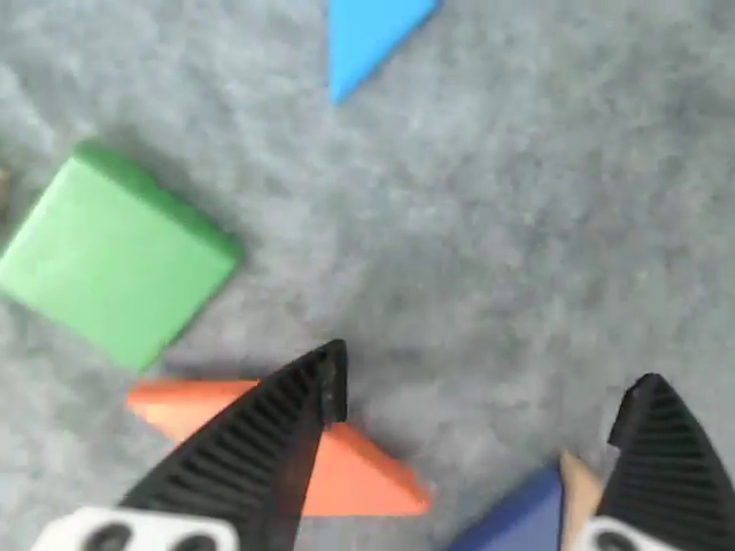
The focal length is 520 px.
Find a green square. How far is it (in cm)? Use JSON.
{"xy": [110, 257], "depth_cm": 10.3}
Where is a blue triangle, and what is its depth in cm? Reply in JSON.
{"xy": [365, 28], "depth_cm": 9.1}
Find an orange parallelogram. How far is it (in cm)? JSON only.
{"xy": [358, 481], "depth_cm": 12.3}
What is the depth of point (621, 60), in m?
0.101
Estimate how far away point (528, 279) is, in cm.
11.7
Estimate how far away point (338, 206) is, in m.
0.110
